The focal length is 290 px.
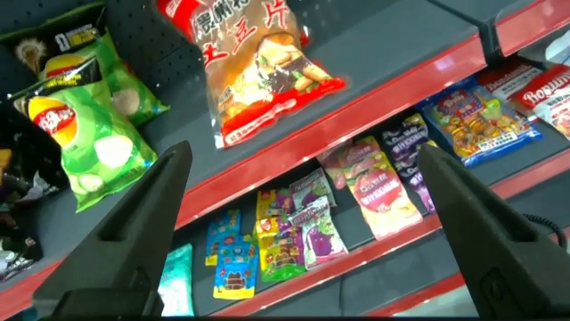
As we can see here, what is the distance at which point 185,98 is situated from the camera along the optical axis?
532 mm

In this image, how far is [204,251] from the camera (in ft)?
2.731

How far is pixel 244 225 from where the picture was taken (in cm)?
82.0

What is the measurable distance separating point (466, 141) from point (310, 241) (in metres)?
0.420

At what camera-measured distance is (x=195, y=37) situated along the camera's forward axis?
1.312 feet

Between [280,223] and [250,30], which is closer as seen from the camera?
[250,30]

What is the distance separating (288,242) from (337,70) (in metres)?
0.463

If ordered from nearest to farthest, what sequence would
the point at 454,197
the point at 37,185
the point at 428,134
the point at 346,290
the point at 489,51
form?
the point at 454,197 → the point at 489,51 → the point at 37,185 → the point at 428,134 → the point at 346,290

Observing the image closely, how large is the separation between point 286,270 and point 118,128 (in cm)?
46.2

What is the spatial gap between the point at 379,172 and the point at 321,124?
401mm

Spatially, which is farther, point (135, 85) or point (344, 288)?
point (344, 288)

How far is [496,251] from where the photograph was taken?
0.081m

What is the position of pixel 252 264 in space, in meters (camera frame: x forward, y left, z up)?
(0.730, 0.079, -0.239)

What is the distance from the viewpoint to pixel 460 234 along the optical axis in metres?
0.098

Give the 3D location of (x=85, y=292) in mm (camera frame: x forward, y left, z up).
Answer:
(66, 44, -28)

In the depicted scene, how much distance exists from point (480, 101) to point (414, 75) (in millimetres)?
490

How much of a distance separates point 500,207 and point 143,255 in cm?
10.6

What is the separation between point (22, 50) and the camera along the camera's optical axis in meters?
0.467

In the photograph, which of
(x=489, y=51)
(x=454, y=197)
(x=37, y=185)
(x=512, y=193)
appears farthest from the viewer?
(x=512, y=193)

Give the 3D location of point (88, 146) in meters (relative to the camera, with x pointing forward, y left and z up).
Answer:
(0.413, 0.275, 0.029)

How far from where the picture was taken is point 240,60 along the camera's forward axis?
1.223ft

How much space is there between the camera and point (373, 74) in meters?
0.353

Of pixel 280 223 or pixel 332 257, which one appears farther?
pixel 280 223
